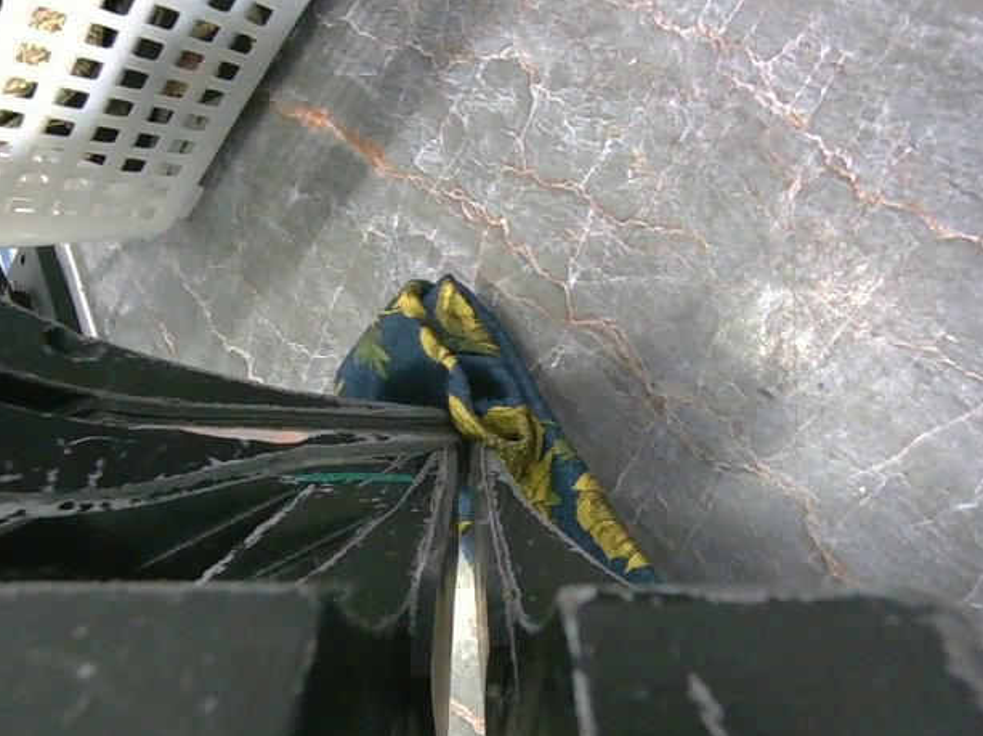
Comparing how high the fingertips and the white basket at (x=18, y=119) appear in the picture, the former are lower.
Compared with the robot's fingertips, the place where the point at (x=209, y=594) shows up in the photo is lower.
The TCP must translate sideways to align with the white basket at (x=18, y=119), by 12.3 cm left.
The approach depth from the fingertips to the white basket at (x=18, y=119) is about 9.4 cm.
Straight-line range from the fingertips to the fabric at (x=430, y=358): 2.4 cm.
